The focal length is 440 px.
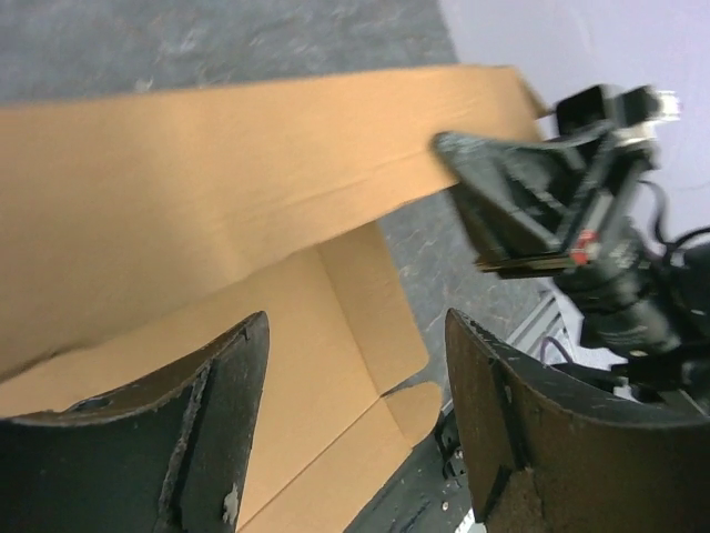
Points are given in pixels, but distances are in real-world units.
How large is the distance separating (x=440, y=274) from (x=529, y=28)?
1.317 feet

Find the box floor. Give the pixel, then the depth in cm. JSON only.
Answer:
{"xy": [322, 366], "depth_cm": 37.5}

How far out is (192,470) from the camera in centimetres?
8.3

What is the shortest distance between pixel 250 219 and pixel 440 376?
39.5 cm

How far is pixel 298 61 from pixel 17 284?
39.2 centimetres

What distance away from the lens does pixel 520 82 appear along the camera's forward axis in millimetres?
283

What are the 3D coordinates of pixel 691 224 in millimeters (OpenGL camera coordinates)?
(446, 58, -582)

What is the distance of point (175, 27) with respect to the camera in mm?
343

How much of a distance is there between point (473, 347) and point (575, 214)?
0.148 metres

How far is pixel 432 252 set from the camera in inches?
20.68

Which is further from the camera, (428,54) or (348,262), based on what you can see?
(428,54)

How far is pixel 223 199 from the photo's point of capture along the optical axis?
0.136m

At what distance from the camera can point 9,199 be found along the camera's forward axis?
10.1cm

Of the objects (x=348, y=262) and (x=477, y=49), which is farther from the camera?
(x=477, y=49)

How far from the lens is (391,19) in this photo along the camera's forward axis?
1.857ft

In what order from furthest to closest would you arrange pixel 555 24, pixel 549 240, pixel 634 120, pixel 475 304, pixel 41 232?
pixel 555 24
pixel 475 304
pixel 634 120
pixel 549 240
pixel 41 232

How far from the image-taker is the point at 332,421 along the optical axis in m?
0.371

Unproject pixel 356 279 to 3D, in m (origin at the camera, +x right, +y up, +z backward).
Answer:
(-0.005, -0.011, -0.406)
